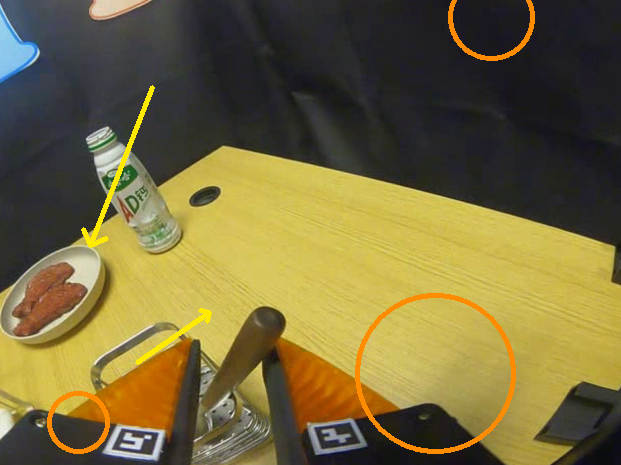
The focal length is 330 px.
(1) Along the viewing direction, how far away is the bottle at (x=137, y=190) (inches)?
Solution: 14.4in or so.
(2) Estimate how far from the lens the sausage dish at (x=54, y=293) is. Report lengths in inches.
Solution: Around 14.2in.
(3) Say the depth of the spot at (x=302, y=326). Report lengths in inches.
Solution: Depth: 11.3in.
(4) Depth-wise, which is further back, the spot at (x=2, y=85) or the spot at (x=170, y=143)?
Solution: It would be the spot at (x=170, y=143).
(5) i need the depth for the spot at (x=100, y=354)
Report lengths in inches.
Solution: Close to 11.5in.
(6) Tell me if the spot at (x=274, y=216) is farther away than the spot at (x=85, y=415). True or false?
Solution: true
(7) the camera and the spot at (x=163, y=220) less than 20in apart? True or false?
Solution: true
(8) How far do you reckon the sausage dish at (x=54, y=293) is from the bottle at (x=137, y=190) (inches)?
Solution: 8.6in
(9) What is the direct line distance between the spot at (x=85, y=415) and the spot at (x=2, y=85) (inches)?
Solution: ~26.1in
